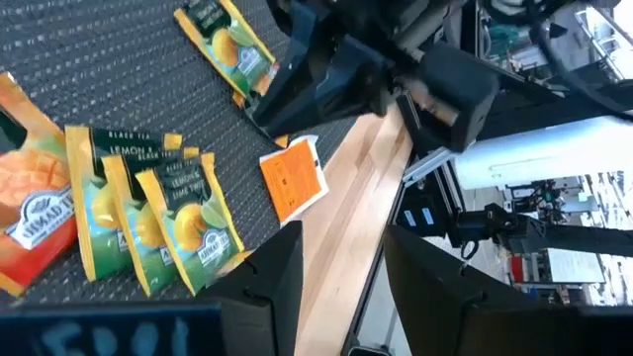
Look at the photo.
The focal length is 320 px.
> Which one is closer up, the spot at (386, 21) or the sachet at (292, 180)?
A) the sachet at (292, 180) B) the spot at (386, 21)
B
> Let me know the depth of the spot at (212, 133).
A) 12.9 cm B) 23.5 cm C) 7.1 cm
B
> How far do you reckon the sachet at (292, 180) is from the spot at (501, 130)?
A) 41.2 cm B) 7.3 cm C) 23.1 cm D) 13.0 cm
A
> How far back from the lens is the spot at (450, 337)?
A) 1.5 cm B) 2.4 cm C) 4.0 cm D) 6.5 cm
D
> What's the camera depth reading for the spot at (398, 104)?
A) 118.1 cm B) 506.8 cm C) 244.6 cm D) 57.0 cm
D
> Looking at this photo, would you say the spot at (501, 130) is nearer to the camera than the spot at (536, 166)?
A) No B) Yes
B
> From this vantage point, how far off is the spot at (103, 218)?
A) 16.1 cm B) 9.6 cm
A
